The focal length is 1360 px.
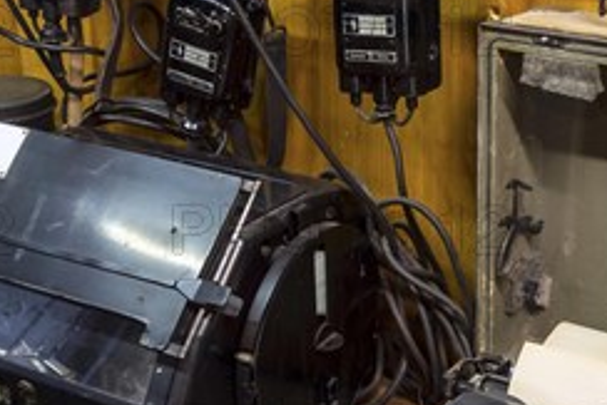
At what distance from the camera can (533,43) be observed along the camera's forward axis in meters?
1.43

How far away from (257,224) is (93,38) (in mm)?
608

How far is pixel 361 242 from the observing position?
5.08ft

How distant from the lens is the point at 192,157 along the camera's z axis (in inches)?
60.4

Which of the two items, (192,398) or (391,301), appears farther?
(391,301)

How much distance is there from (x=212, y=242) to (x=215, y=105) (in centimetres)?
28

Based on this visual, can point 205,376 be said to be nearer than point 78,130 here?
Yes

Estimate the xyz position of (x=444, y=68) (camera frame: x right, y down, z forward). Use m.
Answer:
(0.17, -0.16, 1.67)

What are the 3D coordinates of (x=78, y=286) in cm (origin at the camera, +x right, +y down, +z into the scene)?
(-23, 9, 143)

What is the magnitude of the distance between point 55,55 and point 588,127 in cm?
72

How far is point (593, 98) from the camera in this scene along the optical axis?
1407 millimetres

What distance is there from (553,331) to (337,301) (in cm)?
25

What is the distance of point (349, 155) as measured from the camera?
1.79 m

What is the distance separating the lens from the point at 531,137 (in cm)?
155

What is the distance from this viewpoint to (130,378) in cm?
138

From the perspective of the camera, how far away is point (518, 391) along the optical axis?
140 cm

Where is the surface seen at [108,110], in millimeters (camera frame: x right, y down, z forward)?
(-238, -112, 1709)

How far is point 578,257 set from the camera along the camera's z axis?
1.59 m

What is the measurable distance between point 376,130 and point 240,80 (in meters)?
0.22

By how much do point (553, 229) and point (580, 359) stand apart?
0.77ft

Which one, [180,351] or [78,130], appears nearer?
[180,351]
